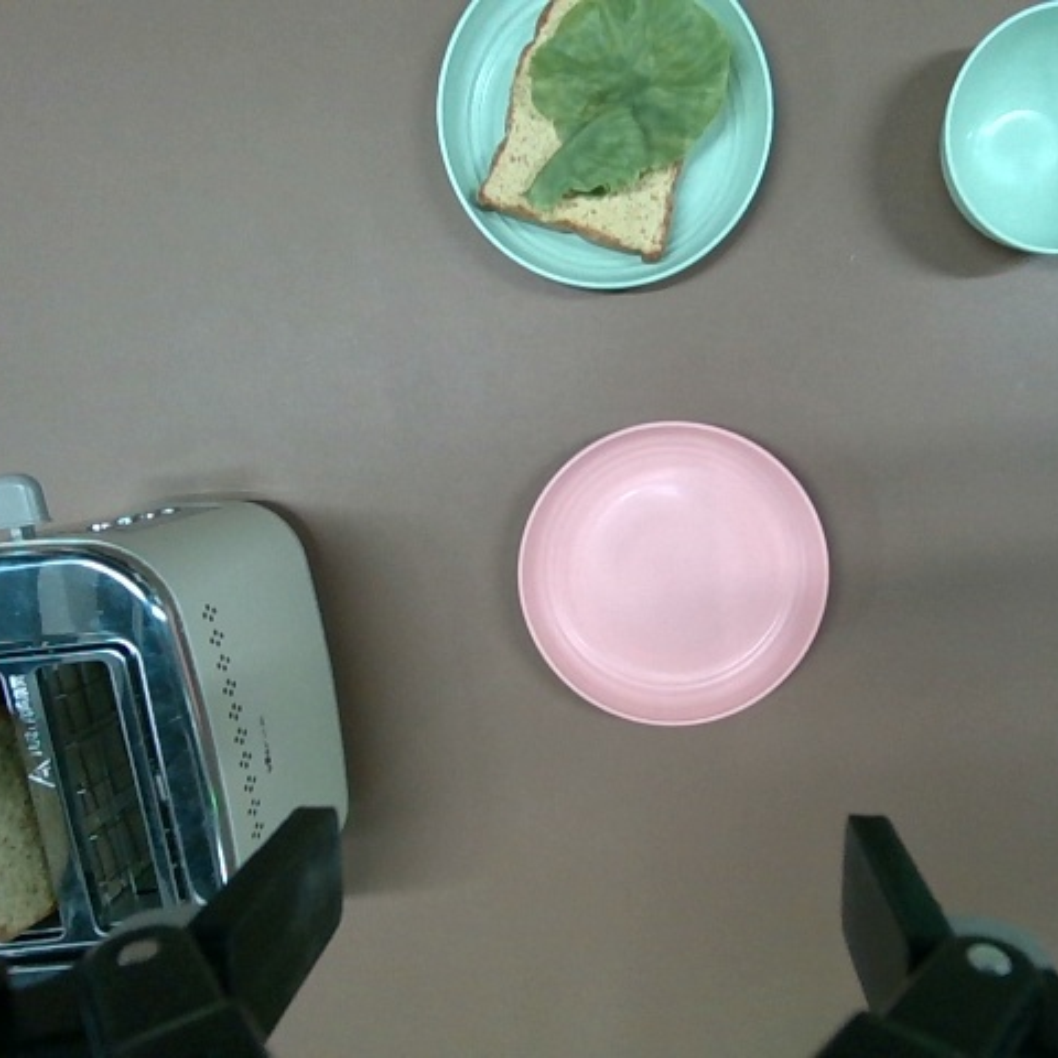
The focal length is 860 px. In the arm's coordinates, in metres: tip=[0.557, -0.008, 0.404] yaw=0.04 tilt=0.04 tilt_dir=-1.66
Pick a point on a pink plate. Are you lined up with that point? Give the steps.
Pink plate: pixel (675, 569)
Where the gripper would land: (636, 557)
Error right in the image ≈ 0.027 m
Error up in the image ≈ -0.009 m
Image right, in the arm's axes = (cos(yaw), sin(yaw)) = (cos(0.04), sin(0.04)) = (0.999, 0.040)
Image up, in the arm's axes = (-sin(yaw), cos(yaw)) = (-0.040, 0.999)
Move = error right · image right + error up · image up = 0.027 · (0.999, 0.040) + (-0.009) · (-0.040, 0.999) = (0.027, -0.008) m
Target = tip + move = (0.557, -0.008) + (0.027, -0.008) = (0.584, -0.016) m
Distance to move = √(0.027² + (-0.008)²) = 0.028 m
Lined up (within 0.02 m)? 0.028 ≥ 0.02, so no
